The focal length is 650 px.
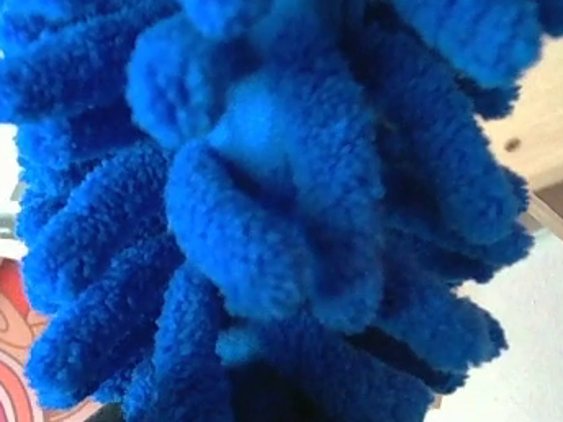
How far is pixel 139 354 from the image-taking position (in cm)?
8.7

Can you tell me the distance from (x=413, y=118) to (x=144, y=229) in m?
0.04

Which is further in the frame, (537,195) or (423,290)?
(537,195)

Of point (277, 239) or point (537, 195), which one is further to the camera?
point (537, 195)

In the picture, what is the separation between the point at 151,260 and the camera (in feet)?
0.28

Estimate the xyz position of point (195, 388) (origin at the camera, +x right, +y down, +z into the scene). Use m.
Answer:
(-0.010, 0.021, 0.073)

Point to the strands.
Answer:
(274, 167)

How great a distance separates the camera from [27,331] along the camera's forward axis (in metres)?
0.98

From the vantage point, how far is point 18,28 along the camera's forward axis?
8.3 centimetres

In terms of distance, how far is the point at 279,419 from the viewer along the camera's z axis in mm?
84

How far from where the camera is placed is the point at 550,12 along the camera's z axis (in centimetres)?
8.1

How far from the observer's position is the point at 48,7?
0.07 meters

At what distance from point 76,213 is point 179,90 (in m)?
0.03

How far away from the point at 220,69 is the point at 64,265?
0.03 m

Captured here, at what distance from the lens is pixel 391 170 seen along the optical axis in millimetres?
85

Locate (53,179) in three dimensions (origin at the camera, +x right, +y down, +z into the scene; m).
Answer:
(-0.033, -0.005, 0.093)

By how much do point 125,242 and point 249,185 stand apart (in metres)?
0.02

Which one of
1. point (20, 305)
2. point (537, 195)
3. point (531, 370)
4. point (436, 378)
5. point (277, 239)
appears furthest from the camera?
point (20, 305)
